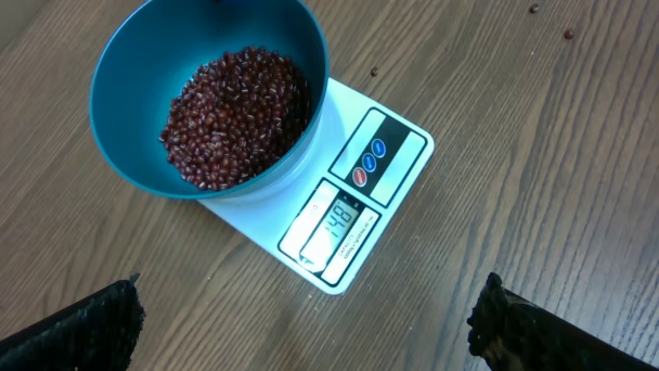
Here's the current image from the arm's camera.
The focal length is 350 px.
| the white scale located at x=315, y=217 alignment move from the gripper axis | Right 0.1 inches, then down 3.1 inches |
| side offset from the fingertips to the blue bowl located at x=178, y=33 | Left 4.3 inches |
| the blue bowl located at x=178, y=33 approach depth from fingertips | 9.2 inches |
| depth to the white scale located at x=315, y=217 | 10.9 inches |
